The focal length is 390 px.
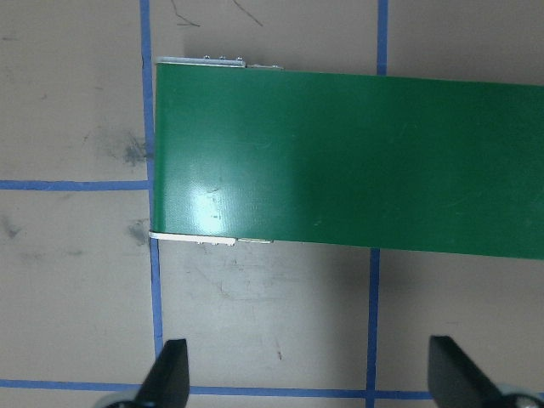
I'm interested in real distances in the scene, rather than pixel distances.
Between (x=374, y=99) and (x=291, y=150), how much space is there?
0.09 m

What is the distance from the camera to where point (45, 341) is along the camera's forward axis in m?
0.46

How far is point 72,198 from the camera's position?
1.421 ft

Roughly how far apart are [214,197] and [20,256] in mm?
259

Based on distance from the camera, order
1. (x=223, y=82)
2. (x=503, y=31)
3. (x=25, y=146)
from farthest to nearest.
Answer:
(x=25, y=146) → (x=503, y=31) → (x=223, y=82)

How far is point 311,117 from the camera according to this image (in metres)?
0.34

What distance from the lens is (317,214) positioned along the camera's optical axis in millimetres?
352

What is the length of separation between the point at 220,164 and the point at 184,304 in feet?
0.60

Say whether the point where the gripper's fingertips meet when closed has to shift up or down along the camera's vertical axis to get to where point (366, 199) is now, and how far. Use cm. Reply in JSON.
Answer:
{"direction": "up", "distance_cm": 6.2}

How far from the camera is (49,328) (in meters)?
0.45

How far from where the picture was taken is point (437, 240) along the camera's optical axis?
351 mm

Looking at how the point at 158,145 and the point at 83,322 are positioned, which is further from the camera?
the point at 83,322

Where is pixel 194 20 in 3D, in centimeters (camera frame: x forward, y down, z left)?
(40.4, -18.8, 8.4)

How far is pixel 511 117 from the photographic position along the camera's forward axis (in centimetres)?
34.2

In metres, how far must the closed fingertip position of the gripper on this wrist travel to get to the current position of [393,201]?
0.22

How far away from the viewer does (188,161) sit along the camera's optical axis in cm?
35.2

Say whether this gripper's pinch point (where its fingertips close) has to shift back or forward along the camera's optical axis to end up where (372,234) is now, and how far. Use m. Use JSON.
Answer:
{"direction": "forward", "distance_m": 0.191}

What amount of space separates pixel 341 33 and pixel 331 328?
12.39 inches

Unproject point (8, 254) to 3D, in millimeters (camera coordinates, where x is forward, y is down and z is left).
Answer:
(445, 58, 303)

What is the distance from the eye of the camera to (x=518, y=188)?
347mm

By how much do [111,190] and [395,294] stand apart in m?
0.33

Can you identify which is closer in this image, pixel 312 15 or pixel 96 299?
pixel 312 15

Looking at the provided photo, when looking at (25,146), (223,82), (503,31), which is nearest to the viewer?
(223,82)

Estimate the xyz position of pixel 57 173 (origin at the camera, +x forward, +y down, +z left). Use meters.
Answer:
(0.431, -0.032, 0.239)

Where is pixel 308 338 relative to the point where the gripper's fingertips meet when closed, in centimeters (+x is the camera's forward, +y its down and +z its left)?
(28.1, 9.4, -2.4)

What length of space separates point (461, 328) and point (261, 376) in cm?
22.9

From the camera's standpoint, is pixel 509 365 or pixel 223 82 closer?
pixel 223 82
